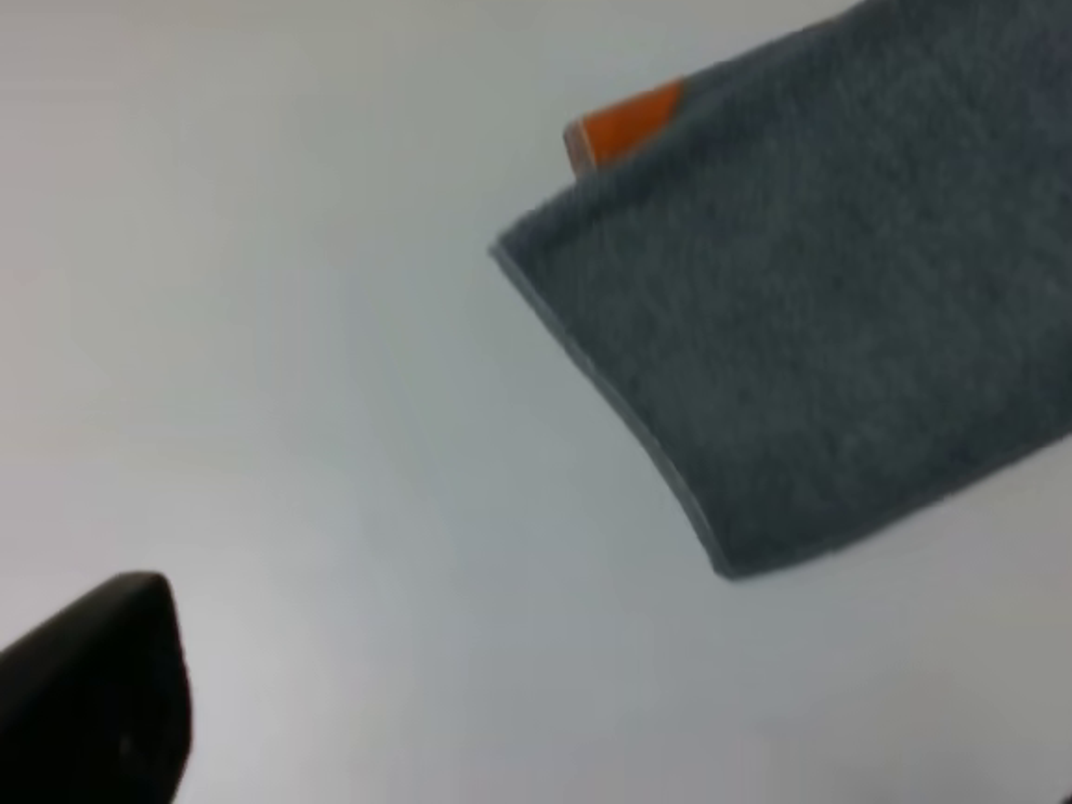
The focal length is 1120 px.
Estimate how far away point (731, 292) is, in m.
0.363
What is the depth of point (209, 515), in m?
0.334
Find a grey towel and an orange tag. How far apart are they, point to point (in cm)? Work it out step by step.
Grey towel: pixel (874, 268), depth ≈ 36.2 cm
Orange tag: pixel (627, 121), depth ≈ 37.5 cm
Difference across the image ≈ 9.3 cm
Depth difference = 37.5 − 36.2 = 1.3 cm
Total distance = √(difference across the image² + depth difference²) = √(9.3² + 1.3²) = 9.4 cm
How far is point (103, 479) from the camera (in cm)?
33.8
